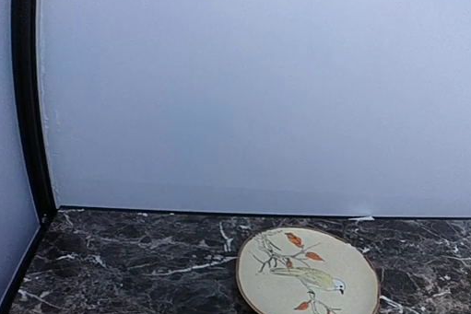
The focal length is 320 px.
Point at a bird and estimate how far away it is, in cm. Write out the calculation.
Location: (312, 278)
Edges: (283, 267), (343, 291)
Apparent size = √((343 - 283)² + (291 - 267)²) = 65 px
Physical size ≈ 8.9 cm
Depth = focal length × physical size / apparent size = 320 × 8.9 / 65 = 43.8 cm
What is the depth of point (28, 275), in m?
0.340
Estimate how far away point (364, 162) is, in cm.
55.1
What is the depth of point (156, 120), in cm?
45.2
